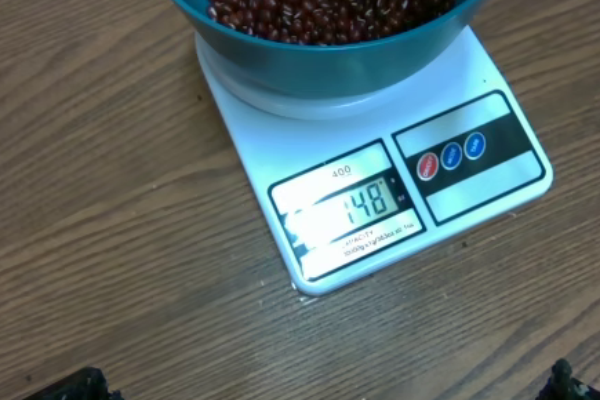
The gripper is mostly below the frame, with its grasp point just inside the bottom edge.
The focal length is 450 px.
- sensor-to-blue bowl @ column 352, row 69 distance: 18.0 centimetres
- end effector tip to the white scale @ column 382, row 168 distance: 16.2 centimetres
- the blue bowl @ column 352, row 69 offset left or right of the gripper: 0.9 centimetres to the right
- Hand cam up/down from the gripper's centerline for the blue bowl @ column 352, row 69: up
